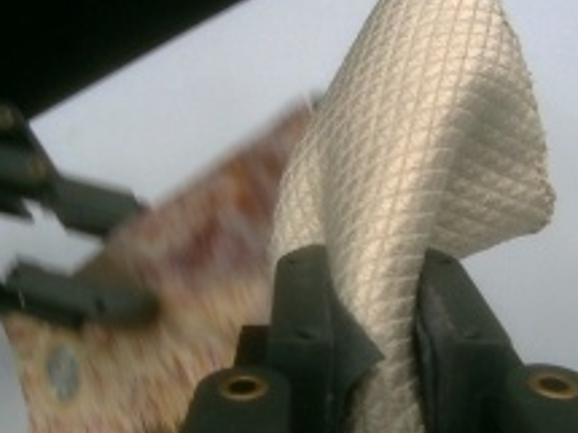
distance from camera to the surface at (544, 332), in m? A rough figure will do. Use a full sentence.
From the lens, the surface at (544, 332) is about 0.22 m away.
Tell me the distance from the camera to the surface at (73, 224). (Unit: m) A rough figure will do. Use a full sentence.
The depth at the surface at (73, 224) is 0.19 m.
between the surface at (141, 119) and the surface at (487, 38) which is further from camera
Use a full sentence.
Comparing the surface at (141, 119) with the surface at (487, 38), the object at greater depth is the surface at (141, 119).
